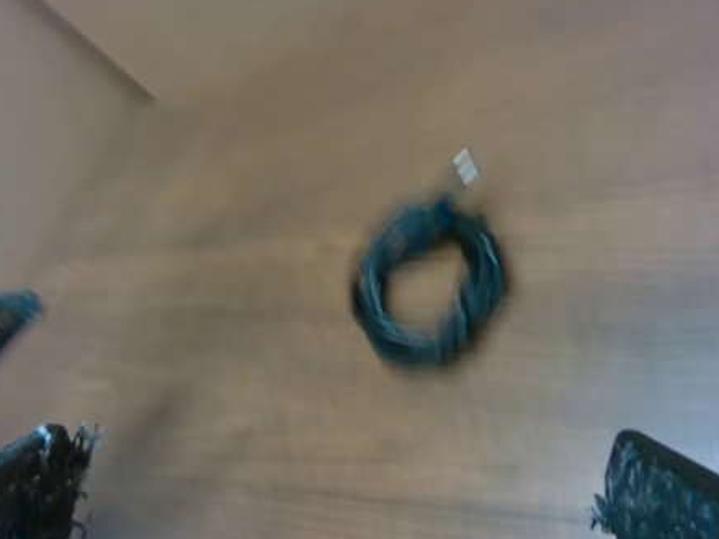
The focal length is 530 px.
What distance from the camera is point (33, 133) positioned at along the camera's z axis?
91.9 centimetres

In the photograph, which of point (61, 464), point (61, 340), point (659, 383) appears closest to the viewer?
point (61, 464)

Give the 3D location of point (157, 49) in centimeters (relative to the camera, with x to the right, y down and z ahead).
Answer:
(-33.6, -36.6, 86.5)

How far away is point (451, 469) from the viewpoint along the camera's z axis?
0.273 m

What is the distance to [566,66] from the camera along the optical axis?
336 millimetres

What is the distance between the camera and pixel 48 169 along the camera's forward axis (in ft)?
3.075

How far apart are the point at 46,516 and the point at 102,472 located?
0.434 meters

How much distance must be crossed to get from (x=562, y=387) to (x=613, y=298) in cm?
5.0

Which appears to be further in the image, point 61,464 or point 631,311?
point 631,311

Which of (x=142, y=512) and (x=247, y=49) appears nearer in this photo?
(x=142, y=512)

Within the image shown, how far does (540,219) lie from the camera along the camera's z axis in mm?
302

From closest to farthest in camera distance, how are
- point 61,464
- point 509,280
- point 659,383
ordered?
point 61,464 < point 659,383 < point 509,280

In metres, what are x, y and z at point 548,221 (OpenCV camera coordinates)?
(0.106, -0.027, 0.299)

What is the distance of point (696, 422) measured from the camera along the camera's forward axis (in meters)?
0.220

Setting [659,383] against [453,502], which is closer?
[659,383]

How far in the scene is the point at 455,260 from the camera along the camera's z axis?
1.069ft

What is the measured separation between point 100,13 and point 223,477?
83.2 centimetres

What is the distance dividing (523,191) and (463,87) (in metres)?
0.113

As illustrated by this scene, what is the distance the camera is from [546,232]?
29.7 centimetres

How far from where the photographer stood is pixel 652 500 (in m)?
0.083

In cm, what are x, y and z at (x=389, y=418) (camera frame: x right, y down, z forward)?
(1.7, 8.6, 30.7)

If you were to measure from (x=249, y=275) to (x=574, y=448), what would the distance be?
0.288m

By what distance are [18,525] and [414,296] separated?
27.0 cm
